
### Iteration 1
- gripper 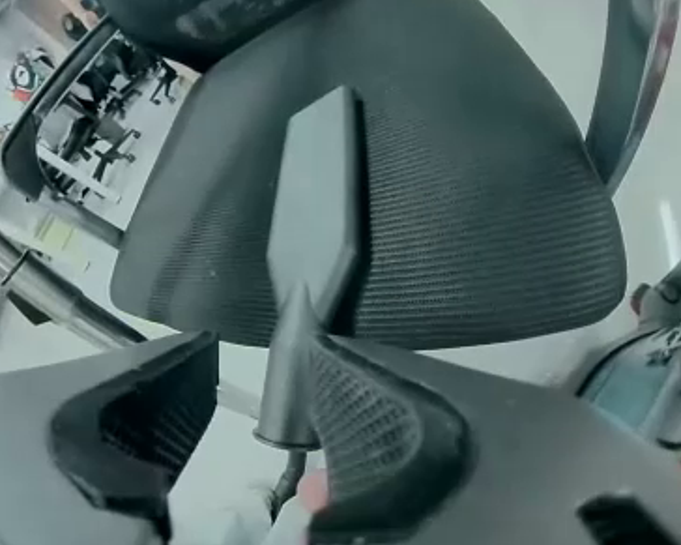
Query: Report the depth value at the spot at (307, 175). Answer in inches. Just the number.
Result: 7.7
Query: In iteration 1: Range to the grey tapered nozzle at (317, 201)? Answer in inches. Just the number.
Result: 7.3

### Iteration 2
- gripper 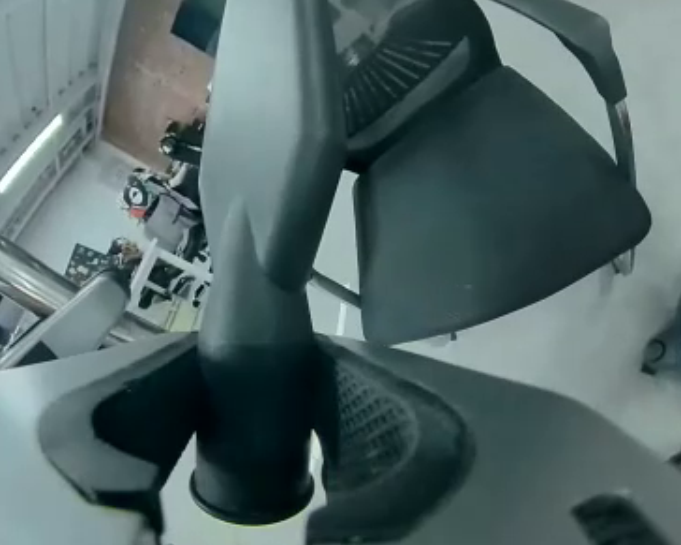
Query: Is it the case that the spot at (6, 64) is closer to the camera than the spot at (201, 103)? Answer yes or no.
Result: Yes
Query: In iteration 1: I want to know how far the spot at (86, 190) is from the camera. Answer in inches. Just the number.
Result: 77.9
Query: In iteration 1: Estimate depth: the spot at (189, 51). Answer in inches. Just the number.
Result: 13.5
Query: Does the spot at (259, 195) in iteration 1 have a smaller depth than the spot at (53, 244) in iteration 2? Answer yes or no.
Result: Yes
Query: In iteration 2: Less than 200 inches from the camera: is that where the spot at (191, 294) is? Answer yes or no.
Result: Yes
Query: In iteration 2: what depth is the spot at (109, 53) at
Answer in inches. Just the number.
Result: 90.0
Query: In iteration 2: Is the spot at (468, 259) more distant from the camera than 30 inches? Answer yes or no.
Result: No
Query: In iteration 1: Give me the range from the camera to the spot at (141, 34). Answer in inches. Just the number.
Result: 11.0
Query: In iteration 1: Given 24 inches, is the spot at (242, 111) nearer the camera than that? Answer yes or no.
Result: Yes
